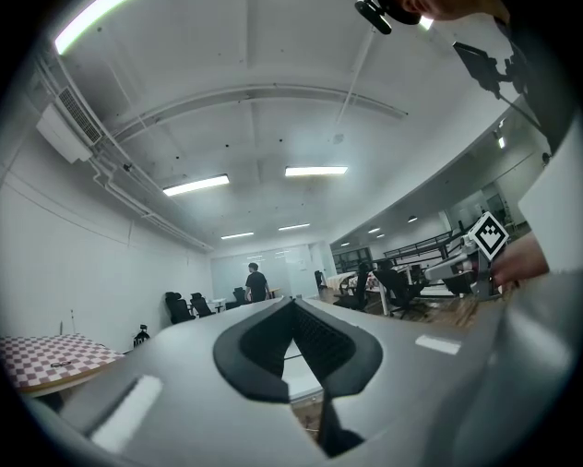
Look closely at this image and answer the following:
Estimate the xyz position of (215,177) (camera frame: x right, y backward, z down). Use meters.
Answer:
(-1.261, -2.044, -0.925)

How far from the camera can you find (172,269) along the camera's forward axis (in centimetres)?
342.5

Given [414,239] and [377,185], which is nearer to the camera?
[377,185]

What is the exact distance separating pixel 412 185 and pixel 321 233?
478.5cm

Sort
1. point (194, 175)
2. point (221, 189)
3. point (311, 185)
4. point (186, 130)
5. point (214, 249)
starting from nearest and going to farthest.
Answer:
point (186, 130)
point (194, 175)
point (221, 189)
point (311, 185)
point (214, 249)

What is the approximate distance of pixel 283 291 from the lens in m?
5.892

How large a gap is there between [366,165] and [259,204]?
3.801 m

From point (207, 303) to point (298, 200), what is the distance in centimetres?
473.3

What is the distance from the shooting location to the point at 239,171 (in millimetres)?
3205

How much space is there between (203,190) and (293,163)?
264.6cm

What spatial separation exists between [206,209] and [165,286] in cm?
282.2

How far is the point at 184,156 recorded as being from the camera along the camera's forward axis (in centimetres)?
226.7

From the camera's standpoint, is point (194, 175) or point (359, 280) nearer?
point (359, 280)

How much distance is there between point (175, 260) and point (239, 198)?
290.9cm

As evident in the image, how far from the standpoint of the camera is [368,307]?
2993 millimetres

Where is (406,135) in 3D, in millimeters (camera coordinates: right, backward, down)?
(2533, -2145, -2158)

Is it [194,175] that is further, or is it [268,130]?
[194,175]

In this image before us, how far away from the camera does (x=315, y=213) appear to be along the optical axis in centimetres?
684.1

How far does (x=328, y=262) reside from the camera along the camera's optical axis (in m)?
6.377

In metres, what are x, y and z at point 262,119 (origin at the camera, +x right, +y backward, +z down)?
(-0.517, -2.038, -2.037)

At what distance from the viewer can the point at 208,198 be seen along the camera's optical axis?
3.920 metres

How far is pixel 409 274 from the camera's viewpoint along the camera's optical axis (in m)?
2.554

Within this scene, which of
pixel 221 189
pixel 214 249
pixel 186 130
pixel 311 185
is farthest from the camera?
pixel 214 249
